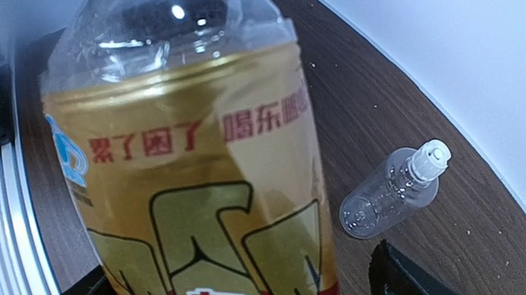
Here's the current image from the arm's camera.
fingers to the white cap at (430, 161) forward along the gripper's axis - 12.7 centimetres
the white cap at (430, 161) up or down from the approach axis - down
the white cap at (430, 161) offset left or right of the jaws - 15.7 centimetres to the right
